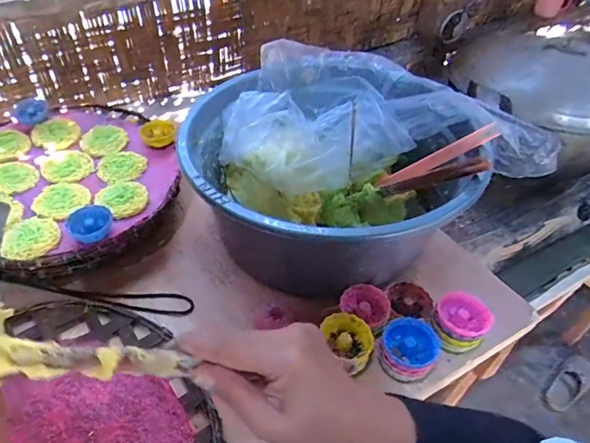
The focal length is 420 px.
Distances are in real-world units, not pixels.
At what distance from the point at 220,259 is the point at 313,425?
40.9cm

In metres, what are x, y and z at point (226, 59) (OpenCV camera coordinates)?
(-0.182, -0.414, 1.081)

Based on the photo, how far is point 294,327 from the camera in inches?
11.05

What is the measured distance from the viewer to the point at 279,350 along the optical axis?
256 mm

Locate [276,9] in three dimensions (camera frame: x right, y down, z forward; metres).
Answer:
(-0.054, -0.534, 1.081)

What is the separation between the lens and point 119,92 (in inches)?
39.29

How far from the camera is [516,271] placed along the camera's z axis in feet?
3.47

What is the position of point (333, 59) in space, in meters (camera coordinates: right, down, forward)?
(0.060, -0.271, 0.727)

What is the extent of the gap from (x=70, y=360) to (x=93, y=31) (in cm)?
91.5

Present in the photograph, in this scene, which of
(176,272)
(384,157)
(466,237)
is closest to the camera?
(176,272)

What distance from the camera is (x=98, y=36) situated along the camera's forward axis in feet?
3.00

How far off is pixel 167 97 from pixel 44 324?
2.260 feet

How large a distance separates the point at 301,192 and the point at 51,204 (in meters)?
0.38

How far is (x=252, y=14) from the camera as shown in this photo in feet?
3.45

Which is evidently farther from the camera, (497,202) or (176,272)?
(497,202)

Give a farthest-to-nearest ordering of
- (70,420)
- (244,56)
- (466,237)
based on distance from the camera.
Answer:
1. (244,56)
2. (466,237)
3. (70,420)

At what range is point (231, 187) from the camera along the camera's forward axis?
29.10 inches

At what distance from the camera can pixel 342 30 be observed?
4.112 feet

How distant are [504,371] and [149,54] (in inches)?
59.03

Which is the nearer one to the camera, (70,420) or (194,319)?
(70,420)

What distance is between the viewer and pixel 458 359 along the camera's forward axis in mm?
552

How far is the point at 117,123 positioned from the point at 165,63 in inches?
13.31

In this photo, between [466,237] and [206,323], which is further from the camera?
[466,237]
